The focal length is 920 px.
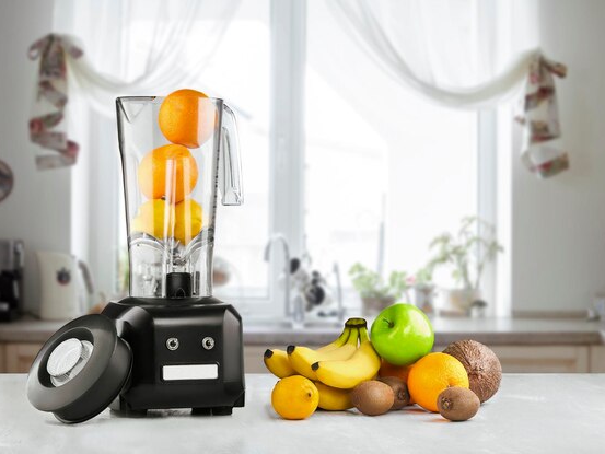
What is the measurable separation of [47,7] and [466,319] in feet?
7.04

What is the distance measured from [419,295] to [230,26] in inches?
55.4

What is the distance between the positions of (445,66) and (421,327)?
255 cm

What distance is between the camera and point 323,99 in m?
3.99

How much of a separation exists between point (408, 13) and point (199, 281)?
262 cm

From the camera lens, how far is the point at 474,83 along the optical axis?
377 cm

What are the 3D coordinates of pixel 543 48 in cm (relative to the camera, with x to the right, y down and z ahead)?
(100, -74, 383)

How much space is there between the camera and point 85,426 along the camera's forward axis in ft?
4.14

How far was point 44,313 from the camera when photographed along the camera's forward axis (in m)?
3.62

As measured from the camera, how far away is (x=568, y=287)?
12.6 feet

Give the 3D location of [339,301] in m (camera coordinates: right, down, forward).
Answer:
(0.14, 0.29, 3.54)

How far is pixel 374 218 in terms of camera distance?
13.2 ft

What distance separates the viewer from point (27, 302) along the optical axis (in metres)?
3.78

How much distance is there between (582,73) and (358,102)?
94cm

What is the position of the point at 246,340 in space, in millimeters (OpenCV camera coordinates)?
(-194, 396, 3201)

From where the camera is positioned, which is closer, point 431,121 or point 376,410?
point 376,410

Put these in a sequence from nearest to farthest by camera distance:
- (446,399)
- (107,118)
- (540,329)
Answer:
(446,399) < (540,329) < (107,118)

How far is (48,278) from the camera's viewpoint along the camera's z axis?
363 centimetres

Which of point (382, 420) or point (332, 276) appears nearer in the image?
point (382, 420)

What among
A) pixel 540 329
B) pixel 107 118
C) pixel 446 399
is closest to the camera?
pixel 446 399

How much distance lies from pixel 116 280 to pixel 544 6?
2140 mm

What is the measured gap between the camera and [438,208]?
159 inches
